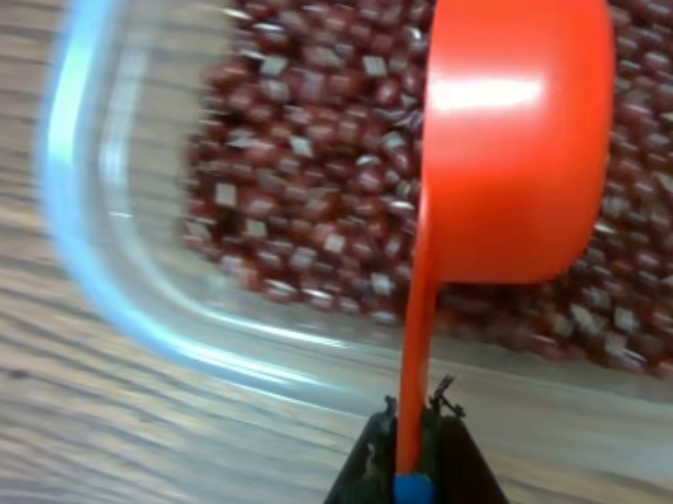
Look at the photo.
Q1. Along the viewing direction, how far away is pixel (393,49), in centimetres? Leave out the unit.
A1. 13.3

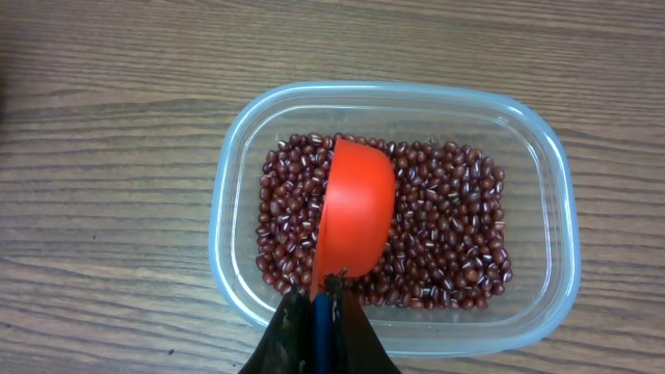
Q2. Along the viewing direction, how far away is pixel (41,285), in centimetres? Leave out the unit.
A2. 20.5

